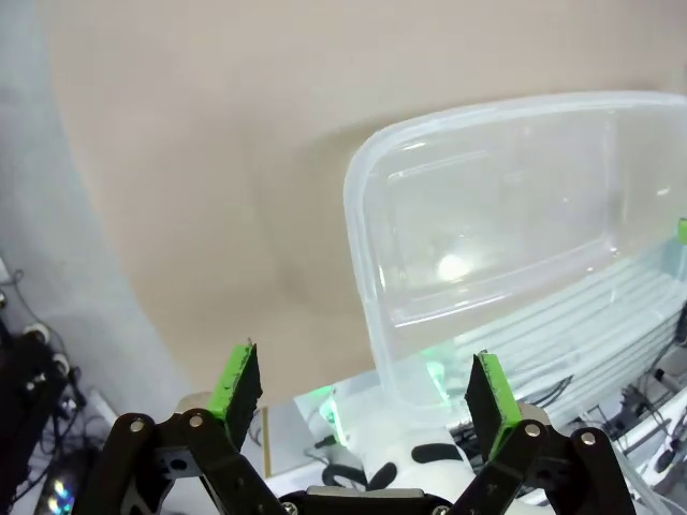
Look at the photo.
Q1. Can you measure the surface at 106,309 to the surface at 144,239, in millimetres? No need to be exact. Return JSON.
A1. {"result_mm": 1130}

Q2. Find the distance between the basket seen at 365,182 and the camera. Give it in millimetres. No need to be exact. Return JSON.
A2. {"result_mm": 292}

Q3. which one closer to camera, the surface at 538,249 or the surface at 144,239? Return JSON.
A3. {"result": "surface at 144,239"}

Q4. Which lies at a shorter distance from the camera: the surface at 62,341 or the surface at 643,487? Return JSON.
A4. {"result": "surface at 643,487"}

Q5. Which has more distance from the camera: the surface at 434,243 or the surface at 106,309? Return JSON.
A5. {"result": "surface at 106,309"}

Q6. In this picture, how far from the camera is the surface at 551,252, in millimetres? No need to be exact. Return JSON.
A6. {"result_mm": 348}

